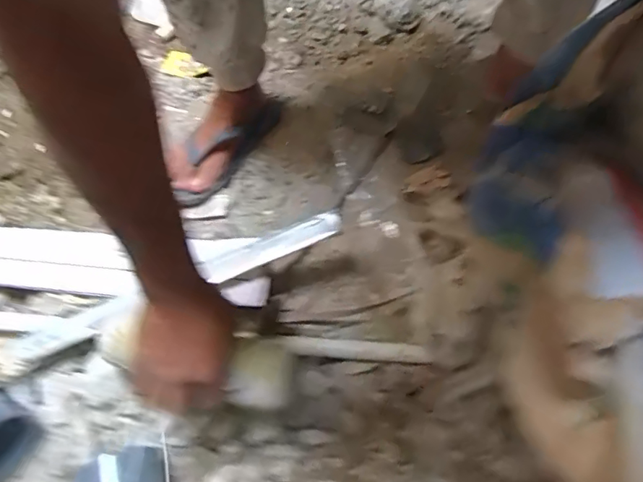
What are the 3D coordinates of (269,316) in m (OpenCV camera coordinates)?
(-0.070, 0.093, 0.689)

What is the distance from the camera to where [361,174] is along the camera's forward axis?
778mm

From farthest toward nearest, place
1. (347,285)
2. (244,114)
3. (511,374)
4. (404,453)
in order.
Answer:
1. (244,114)
2. (347,285)
3. (404,453)
4. (511,374)

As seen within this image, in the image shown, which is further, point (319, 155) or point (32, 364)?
point (319, 155)

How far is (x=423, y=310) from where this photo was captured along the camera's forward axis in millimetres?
644

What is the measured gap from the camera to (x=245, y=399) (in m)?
0.55

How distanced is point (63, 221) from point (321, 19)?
24.28 inches

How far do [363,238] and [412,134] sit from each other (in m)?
0.20

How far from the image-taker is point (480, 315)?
0.68m

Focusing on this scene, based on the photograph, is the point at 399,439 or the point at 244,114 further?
the point at 244,114

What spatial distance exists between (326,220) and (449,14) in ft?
1.71

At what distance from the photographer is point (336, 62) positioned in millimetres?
904

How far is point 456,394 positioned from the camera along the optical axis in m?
0.67

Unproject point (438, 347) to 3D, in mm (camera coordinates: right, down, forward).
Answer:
(142, 127, 665)

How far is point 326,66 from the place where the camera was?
2.964ft

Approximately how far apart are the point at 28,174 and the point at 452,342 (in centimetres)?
70.4

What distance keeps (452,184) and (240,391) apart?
0.41 metres

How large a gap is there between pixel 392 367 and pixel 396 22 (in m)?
0.61

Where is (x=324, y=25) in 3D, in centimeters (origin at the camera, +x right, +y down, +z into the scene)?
(0.4, -43.5, 98.0)

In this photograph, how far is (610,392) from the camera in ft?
1.02

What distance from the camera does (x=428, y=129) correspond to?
0.81 meters

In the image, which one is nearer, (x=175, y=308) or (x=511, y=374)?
(x=511, y=374)

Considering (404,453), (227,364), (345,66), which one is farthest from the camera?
(345,66)
